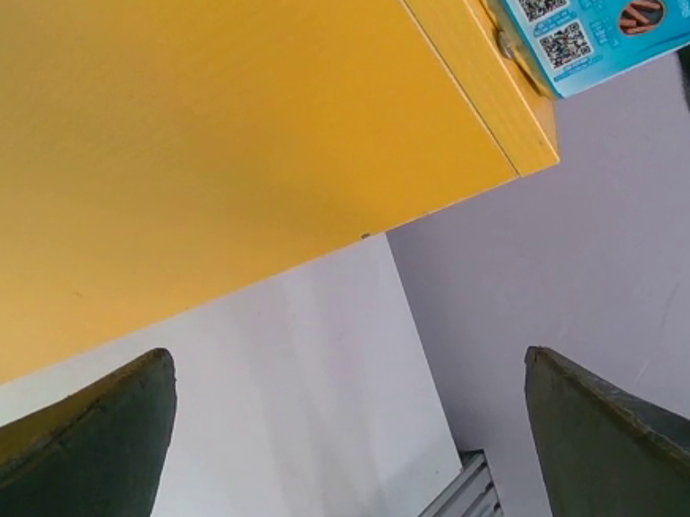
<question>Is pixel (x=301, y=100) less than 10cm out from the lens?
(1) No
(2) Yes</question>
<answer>(1)</answer>
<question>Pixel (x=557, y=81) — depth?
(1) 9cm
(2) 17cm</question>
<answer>(2)</answer>
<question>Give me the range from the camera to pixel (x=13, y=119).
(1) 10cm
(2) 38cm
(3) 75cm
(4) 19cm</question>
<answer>(4)</answer>
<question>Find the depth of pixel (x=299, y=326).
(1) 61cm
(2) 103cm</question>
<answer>(1)</answer>
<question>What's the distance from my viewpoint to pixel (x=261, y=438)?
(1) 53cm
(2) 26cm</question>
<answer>(1)</answer>
